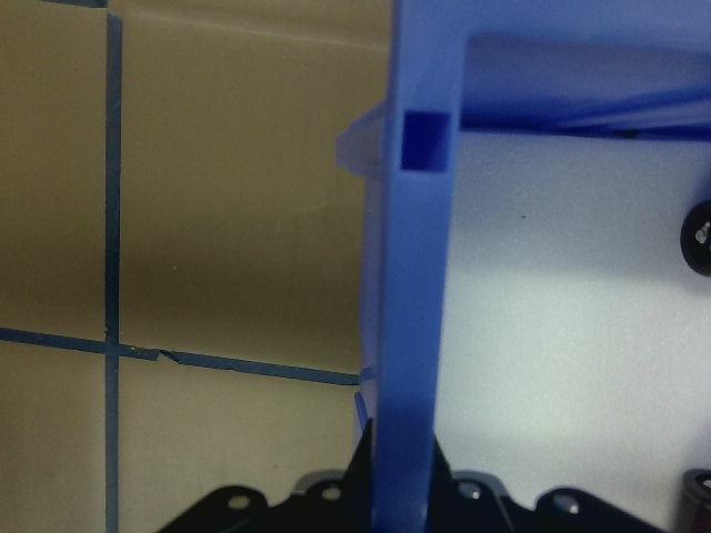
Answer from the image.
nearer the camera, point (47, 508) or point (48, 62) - Point (48, 62).
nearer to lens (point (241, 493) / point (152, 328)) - Point (241, 493).
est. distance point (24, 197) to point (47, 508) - 10.3 inches.
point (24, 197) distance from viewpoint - 14.2 inches.
